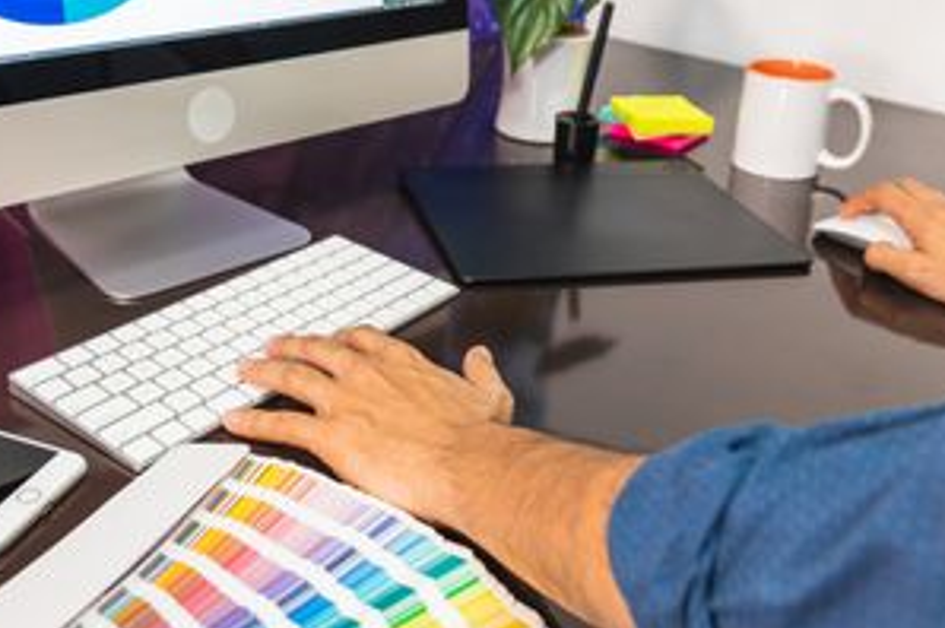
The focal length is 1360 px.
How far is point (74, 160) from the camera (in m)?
0.817
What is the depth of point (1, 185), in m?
0.783
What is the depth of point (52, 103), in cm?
79.5
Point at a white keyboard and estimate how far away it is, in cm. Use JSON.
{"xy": [210, 347], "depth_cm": 73.7}
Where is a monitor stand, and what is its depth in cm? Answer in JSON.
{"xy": [160, 233], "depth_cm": 90.3}
